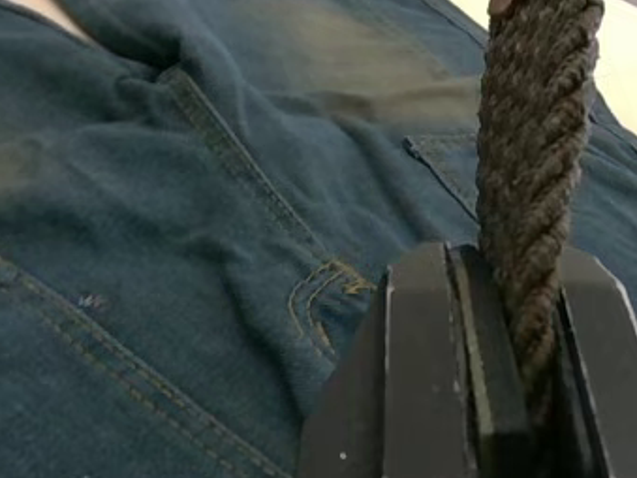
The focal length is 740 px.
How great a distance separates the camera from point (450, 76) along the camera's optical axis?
1.434 ft

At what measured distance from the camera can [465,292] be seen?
0.072 meters

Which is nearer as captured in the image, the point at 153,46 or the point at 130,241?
the point at 130,241

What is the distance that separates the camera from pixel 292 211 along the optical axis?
0.915ft

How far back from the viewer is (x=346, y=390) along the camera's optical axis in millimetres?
65

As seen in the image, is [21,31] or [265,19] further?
[265,19]

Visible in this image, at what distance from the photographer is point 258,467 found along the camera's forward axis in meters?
0.188

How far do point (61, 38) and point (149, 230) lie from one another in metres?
0.130

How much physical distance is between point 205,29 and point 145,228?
155mm

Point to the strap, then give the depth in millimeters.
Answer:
[538, 170], 69 millimeters

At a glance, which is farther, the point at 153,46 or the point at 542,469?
the point at 153,46

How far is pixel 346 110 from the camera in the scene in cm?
36.2

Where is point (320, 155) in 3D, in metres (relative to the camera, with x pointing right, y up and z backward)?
(0.001, 0.035, -0.317)

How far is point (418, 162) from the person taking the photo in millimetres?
338

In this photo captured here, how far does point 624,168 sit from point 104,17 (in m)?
0.277

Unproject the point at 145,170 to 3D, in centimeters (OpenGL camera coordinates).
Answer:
(-6.2, 2.5, -28.2)

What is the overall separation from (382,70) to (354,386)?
370 millimetres

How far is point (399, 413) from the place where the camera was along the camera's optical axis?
60 millimetres
